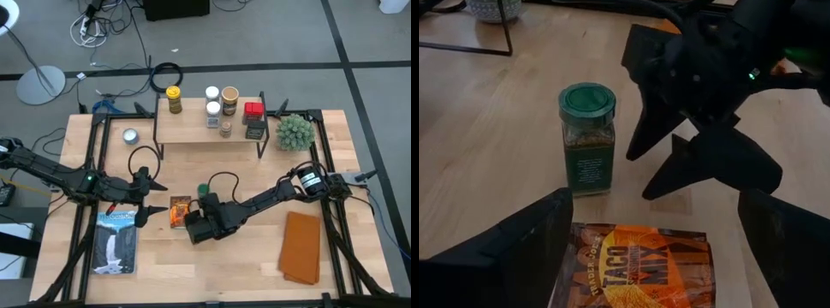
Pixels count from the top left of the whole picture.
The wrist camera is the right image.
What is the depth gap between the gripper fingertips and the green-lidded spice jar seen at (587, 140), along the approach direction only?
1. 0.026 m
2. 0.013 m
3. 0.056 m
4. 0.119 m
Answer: 4
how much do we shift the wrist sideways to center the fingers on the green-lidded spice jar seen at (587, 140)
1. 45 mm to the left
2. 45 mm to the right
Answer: 1
